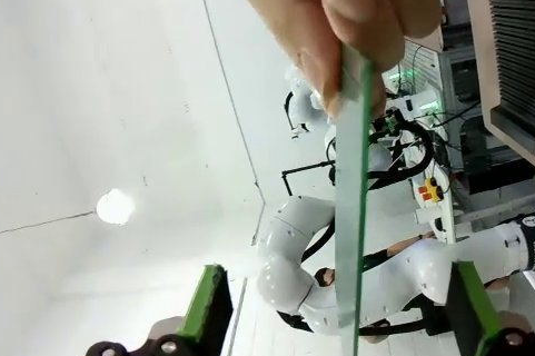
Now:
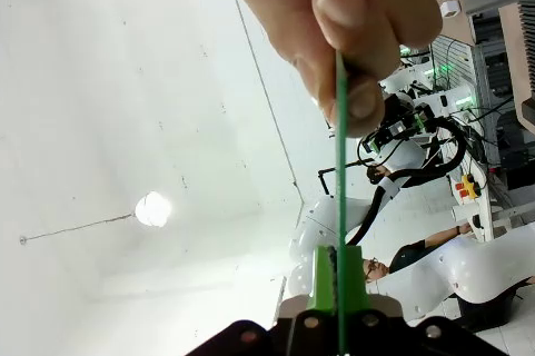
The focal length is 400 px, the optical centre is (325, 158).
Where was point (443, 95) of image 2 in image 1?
[408, 99]
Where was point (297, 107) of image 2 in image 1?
[260, 108]
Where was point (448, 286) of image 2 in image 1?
[416, 287]
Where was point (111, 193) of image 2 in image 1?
[72, 190]
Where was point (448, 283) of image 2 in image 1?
[416, 283]
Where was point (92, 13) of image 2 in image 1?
[60, 7]
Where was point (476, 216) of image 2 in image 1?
[438, 219]
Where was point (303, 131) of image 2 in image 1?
[265, 132]
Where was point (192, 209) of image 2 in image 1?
[153, 209]
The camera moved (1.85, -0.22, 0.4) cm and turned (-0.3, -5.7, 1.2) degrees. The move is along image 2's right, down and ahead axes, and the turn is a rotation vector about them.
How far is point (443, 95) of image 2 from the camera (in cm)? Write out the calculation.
In image 1: (408, 99)
Lens distortion: small
Without the rotation = (408, 99) rotated by (0.3, 5.7, -1.2) degrees = (449, 93)
Shift in x = 449 − 443 = 6 px, too small to triangulate
Estimated depth ≈ 177.3 cm
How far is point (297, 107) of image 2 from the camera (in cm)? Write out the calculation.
In image 1: (260, 108)
Lens distortion: small
Without the rotation = (260, 108) rotated by (0.3, 5.7, -1.2) degrees = (299, 107)
Shift in x = 299 − 297 = 2 px, too small to triangulate
Estimated depth ≈ 530.3 cm
